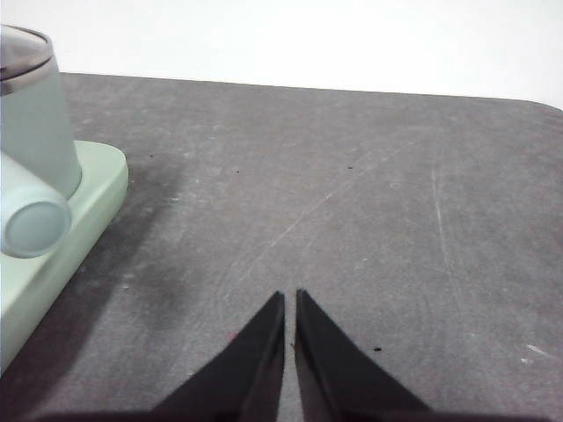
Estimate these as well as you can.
Prompt: Depth reading at the steamer seen at (31, 122), in cm? Just the number.
Response: 22.7

Prompt: What's the depth to the spot at pixel (179, 400), in cm? Just the number.
Response: 6.9

Prompt: Which of the spot at pixel (443, 388) and the spot at pixel (431, 328) is the camera farther from?
Response: spot at pixel (431, 328)

